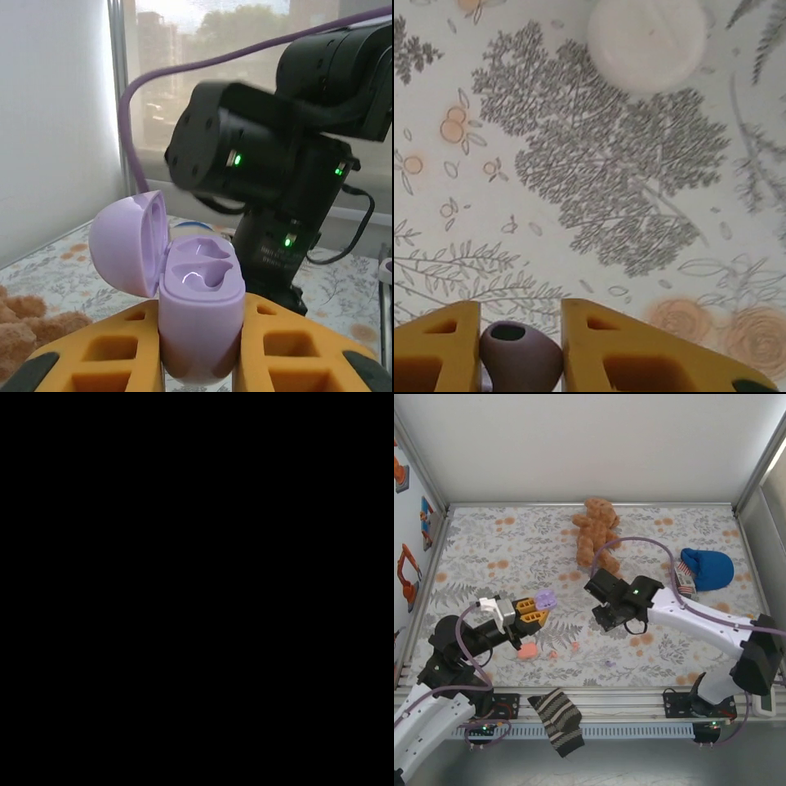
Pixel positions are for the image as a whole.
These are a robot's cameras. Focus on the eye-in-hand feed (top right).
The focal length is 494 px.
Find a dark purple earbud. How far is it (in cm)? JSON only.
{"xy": [520, 367], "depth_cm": 8.3}
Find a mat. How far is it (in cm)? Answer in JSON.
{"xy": [617, 161], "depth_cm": 22.7}
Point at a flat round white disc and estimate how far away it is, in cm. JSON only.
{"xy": [647, 33], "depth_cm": 20.1}
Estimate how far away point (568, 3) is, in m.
0.22
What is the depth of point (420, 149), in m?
0.23
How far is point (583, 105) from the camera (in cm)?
22.5
